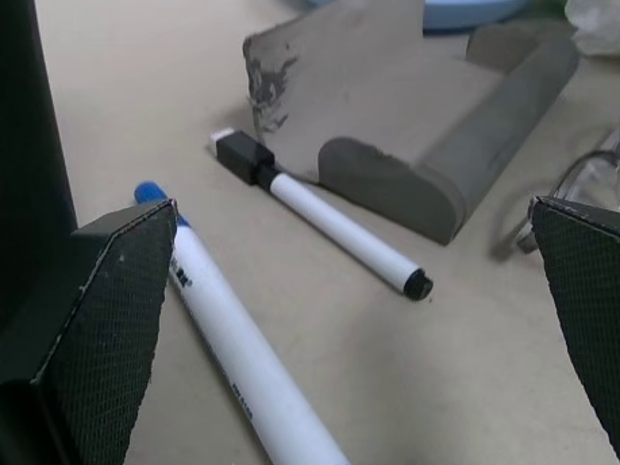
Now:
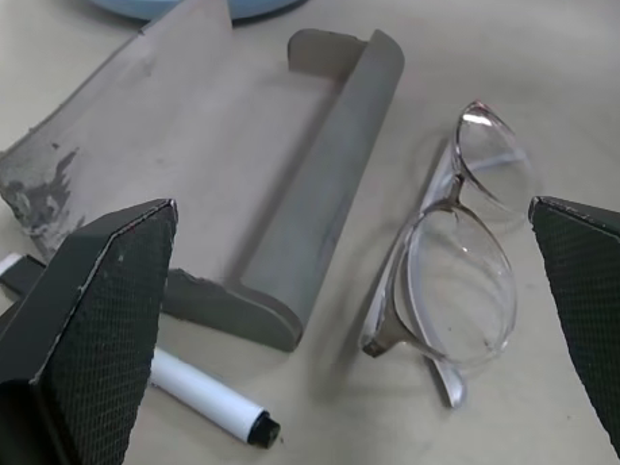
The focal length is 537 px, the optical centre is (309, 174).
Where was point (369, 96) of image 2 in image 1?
[544, 75]
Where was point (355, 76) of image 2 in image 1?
[535, 57]
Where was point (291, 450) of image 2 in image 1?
[437, 308]
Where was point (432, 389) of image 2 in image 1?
hidden
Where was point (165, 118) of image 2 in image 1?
[358, 66]
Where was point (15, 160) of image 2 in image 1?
[262, 43]
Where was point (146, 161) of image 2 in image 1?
[338, 94]
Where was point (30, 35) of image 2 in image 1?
[245, 6]
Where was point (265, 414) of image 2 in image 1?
[420, 271]
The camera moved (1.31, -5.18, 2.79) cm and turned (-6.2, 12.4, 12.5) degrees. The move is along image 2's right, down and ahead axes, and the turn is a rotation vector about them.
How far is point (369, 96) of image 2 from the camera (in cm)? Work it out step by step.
In image 1: (544, 75)
Lens distortion: small
Without the rotation = (544, 75) rotated by (6.2, -12.4, -12.5) degrees = (390, -13)
Shift in y = -13 - 96 = -109 px
Pixels from centre = -13 - 174 = -187 px
Depth = (focal length × move down - pixels from centre × move ahead) / shift = (537 × (-5.18) - (-187) × 2.79) / (-109) = (-2781.66 - (-521.73)) / (-109) = -2259.93 / (-109) = 20.7 cm
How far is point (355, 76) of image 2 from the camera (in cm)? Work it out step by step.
In image 1: (535, 57)
Lens distortion: small
Without the rotation = (535, 57) rotated by (6.2, -12.4, -12.5) degrees = (378, -30)
Shift in y = -30 - 76 = -106 px
Pixels from centre = -30 - 174 = -204 px
Depth = (focal length × move down - pixels from centre × move ahead) / shift = (537 × (-5.18) - (-204) × 2.79) / (-106) = (-2781.66 - (-569.16)) / (-106) = -2212.5 / (-106) = 20.9 cm
